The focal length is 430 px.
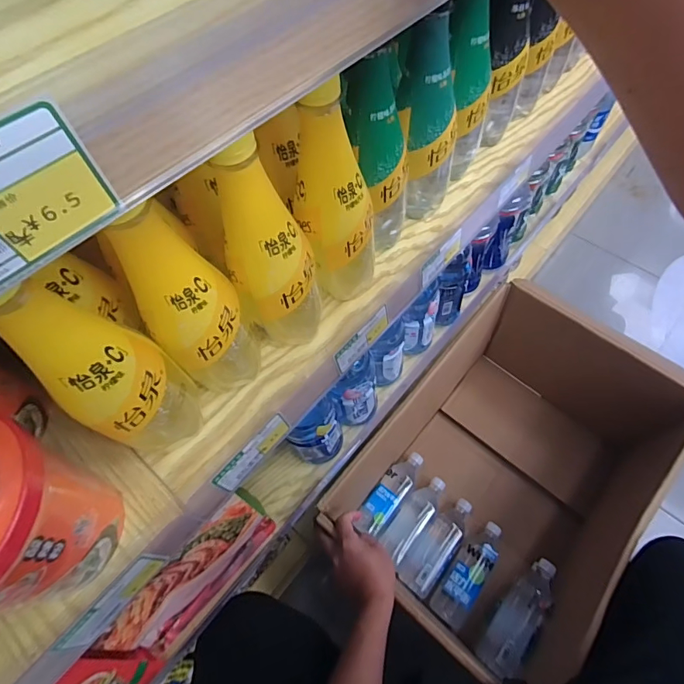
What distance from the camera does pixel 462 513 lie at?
912mm

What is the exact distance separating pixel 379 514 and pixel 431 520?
0.111 m

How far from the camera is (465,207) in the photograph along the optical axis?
467 millimetres

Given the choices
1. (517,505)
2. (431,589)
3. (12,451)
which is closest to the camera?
(12,451)

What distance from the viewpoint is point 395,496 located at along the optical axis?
934 mm

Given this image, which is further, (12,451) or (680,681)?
(680,681)

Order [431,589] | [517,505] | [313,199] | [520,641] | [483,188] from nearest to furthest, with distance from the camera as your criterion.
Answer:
[313,199], [483,188], [520,641], [431,589], [517,505]

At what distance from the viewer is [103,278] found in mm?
310

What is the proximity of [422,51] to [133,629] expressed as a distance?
2.047 feet

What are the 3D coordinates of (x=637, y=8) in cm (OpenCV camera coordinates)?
(10.0, -11.3, 13.4)

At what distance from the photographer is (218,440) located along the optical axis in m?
0.373

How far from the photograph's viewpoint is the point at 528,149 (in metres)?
0.498

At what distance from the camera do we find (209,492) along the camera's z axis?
355 millimetres

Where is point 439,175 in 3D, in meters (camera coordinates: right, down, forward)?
(0.099, -0.168, 0.422)

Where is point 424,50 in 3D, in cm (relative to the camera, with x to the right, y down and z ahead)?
(6.4, -22.6, 32.1)

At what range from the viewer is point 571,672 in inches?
22.99

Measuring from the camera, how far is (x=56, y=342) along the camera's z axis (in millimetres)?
236

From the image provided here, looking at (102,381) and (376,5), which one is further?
(102,381)

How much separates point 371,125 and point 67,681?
0.560 meters

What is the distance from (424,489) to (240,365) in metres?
0.704

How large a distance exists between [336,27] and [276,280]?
0.166 metres

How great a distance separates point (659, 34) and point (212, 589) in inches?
25.95

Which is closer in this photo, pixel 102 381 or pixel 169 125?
pixel 169 125
